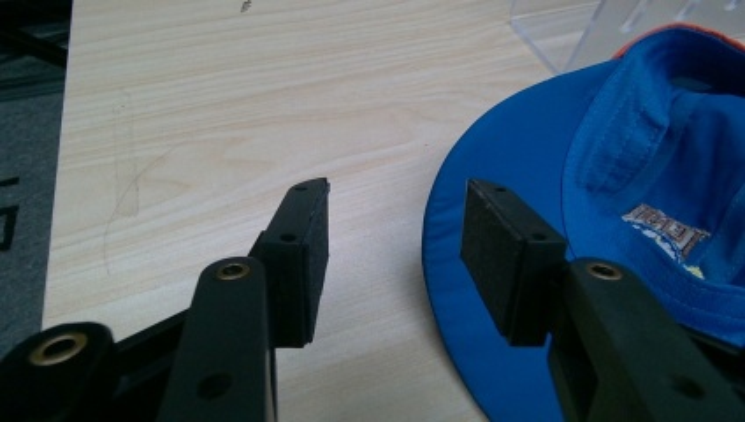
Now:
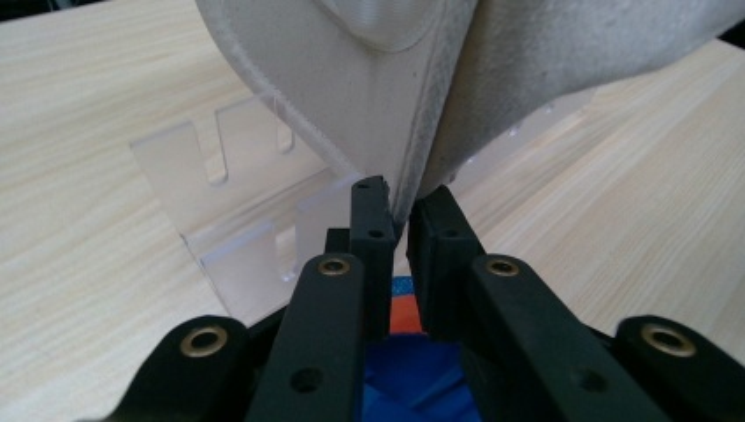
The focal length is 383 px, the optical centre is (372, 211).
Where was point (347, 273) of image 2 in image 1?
on the gripper
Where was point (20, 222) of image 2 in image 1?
out of view
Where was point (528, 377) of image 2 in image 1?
on the gripper
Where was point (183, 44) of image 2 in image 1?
out of view
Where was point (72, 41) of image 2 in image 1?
out of view
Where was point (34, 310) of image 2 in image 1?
[413, 32]
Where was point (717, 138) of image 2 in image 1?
out of view
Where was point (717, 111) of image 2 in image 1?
out of view
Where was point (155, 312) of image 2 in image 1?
[492, 52]
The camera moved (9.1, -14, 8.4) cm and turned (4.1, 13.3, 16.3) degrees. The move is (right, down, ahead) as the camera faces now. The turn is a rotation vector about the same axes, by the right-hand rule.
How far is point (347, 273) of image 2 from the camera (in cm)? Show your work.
In image 1: it moves with the camera, so can't triangulate
Depth by eye ≈ 7.3 cm
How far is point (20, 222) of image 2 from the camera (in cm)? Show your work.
In image 1: out of view, so can't triangulate
Depth by eye ≈ 19.8 cm
